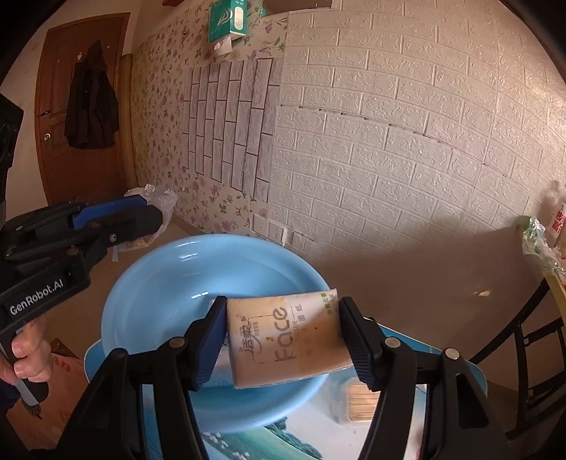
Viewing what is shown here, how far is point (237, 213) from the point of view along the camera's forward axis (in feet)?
3.357

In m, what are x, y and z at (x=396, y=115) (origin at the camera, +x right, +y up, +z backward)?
(0.314, 0.355, -0.466)

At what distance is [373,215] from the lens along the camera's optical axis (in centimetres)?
64.6

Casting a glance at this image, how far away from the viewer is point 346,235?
0.738m

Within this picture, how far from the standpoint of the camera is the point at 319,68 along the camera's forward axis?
1.671 feet

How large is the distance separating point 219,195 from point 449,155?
1.001 m

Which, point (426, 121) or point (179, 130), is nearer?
point (426, 121)

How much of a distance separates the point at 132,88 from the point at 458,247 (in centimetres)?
242.1

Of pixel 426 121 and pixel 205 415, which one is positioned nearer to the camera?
pixel 205 415

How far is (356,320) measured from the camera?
0.303ft

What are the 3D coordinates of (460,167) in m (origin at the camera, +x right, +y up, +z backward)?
(0.484, 0.207, -0.420)

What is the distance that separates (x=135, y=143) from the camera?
4.771ft

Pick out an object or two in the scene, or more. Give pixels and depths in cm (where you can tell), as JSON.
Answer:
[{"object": "basin", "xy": [170, 283], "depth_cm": 27.2}, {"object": "cardboard box", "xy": [60, 372]}, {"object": "beige tissue pack", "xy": [283, 340], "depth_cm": 9.9}]

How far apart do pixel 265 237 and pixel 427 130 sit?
2.547 ft

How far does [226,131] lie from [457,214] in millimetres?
929

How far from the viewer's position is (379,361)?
6.8 cm

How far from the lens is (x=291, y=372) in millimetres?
90

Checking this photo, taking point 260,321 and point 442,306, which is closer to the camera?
point 260,321
